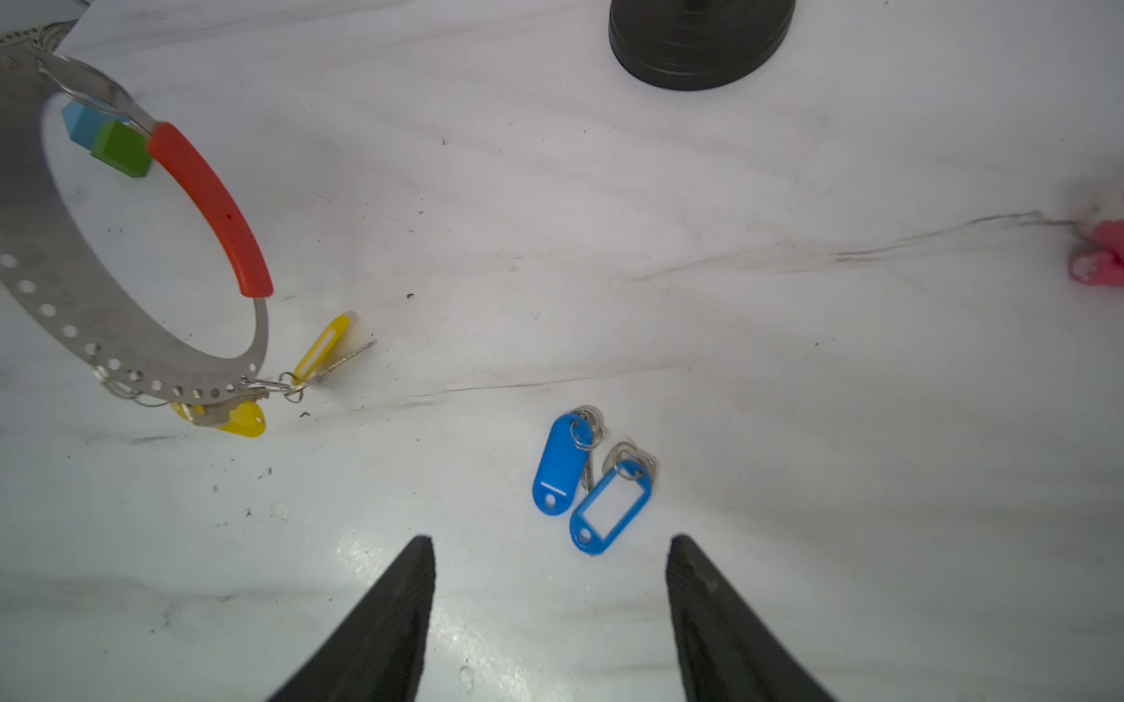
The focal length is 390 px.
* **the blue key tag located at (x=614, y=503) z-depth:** 19.8 centimeters.
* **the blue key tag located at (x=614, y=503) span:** 5.4 centimeters.
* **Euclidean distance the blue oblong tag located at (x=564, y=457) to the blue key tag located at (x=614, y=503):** 3.3 centimeters.
